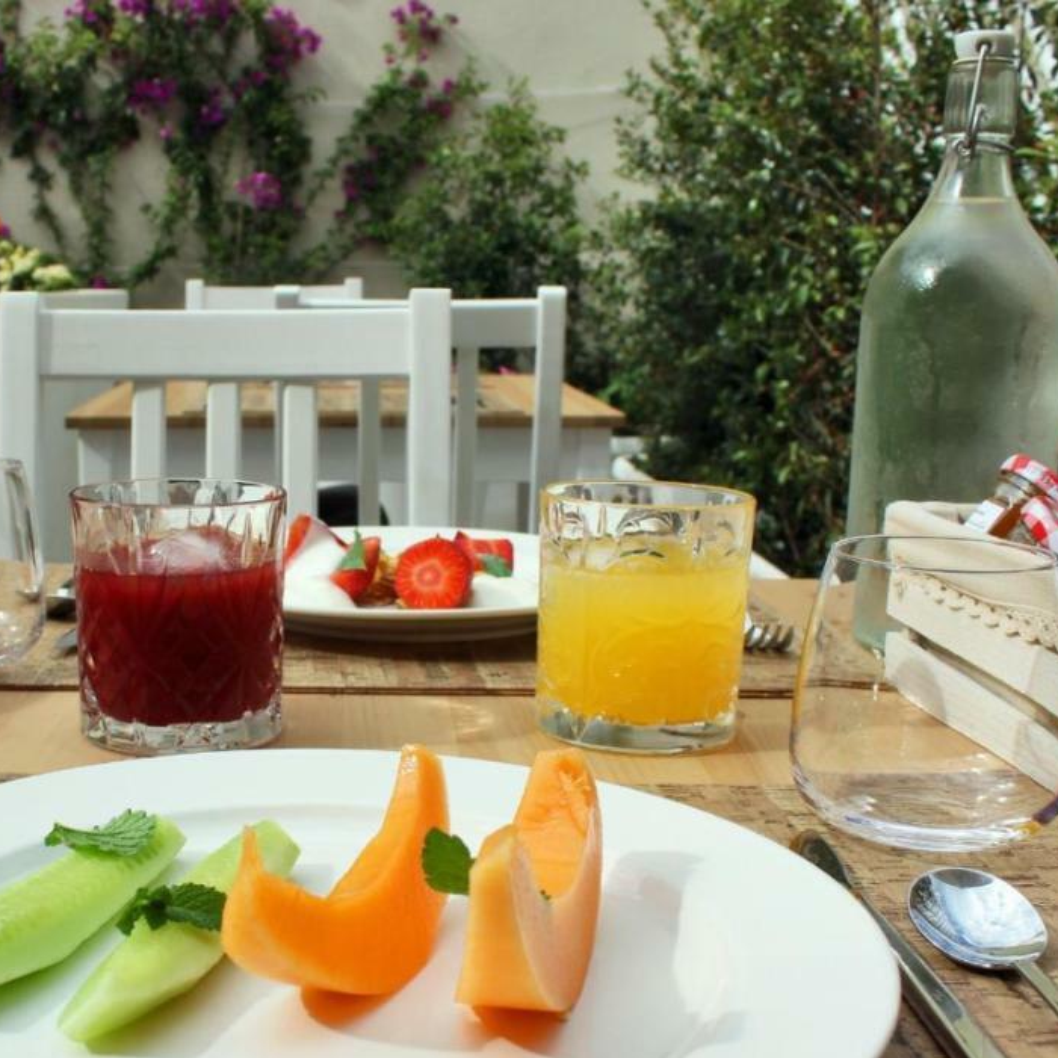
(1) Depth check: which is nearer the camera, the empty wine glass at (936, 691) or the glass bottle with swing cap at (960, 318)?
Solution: The empty wine glass
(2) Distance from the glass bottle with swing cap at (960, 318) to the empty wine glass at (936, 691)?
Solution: 8.4 inches
